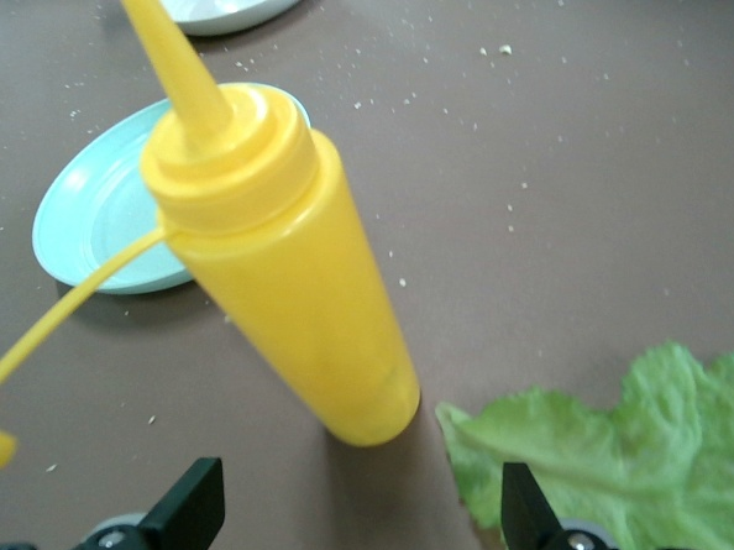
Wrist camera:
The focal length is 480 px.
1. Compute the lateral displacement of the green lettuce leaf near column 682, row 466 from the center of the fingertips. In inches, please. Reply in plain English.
To be in line with the green lettuce leaf near column 682, row 466, the fingertips should slide 4.5 in right.
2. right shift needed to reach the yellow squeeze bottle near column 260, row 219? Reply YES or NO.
NO
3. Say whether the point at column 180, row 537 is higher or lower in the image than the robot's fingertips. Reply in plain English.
The point at column 180, row 537 is lower in the image.
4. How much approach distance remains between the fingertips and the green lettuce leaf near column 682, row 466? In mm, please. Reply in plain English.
To be level with the green lettuce leaf near column 682, row 466, the gripper must still advance 6 mm.
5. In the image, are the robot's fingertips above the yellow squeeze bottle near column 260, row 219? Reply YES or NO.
NO.
